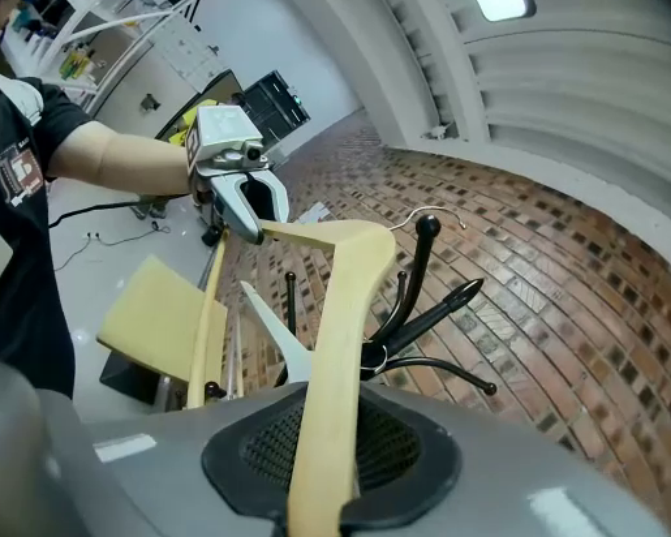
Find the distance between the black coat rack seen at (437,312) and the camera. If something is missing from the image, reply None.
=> Approximately 0.26 metres
